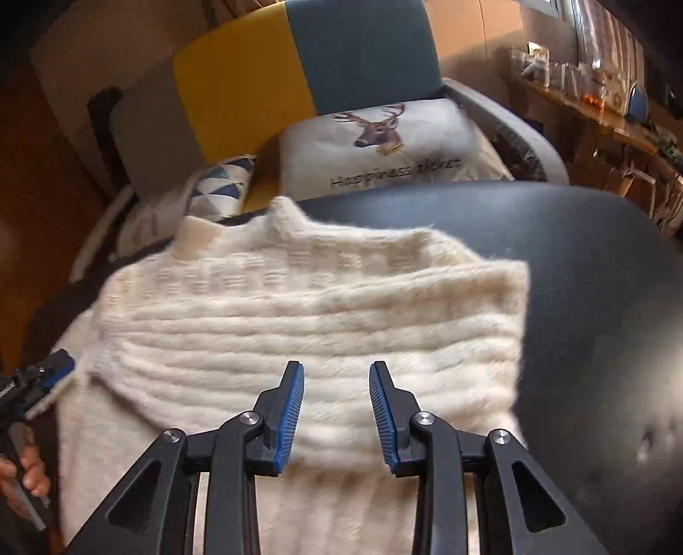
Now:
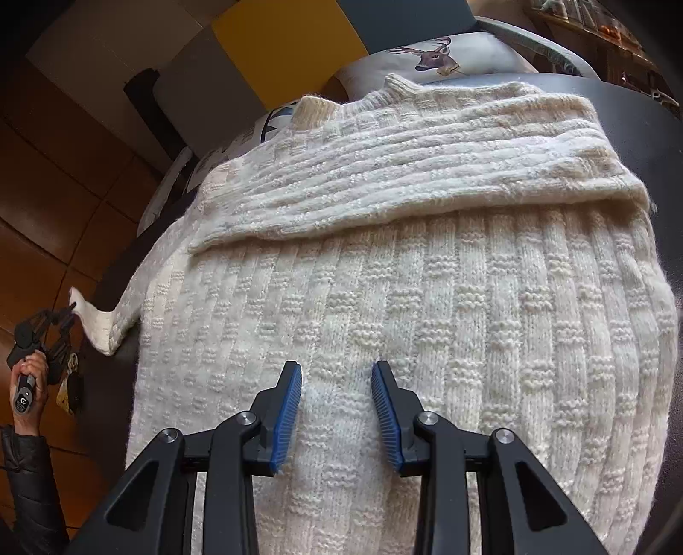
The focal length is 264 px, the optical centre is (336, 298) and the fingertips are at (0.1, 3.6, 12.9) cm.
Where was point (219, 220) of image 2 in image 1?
[107, 355]
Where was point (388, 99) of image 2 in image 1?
[263, 239]
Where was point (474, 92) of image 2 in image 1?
[364, 244]
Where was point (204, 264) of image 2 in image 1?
[98, 397]
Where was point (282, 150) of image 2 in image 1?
[161, 283]
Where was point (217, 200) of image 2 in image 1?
[105, 325]
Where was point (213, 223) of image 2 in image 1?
[101, 354]
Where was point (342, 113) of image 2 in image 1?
[221, 244]
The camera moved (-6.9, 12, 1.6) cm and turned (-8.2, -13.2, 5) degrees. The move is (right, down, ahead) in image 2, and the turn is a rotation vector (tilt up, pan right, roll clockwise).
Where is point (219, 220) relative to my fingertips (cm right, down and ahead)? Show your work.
Same point in image 1: (107, 355)
Lens distortion: too large to triangulate
Estimated depth ≈ 23.7 cm
Right of the camera ≈ -11.7 cm
Down from the camera ≈ -7.8 cm
Offset = (right, down, depth) − fingertips = (-11.7, -7.8, 23.7) − (0.1, 3.6, 12.9) = (-11.8, -11.4, 10.8) cm
Between the fingers? no
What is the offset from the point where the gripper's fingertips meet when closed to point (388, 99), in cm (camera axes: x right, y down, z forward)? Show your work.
Same point in image 1: (263, 239)
Lens distortion: too large to triangulate
Estimated depth ≈ 20.3 cm
Right of the camera ≈ 5.1 cm
Down from the camera ≈ -19.8 cm
Offset = (right, down, depth) − fingertips = (5.1, -19.8, 20.3) − (0.1, 3.6, 12.9) = (5.0, -23.4, 7.4) cm
Between the fingers? no
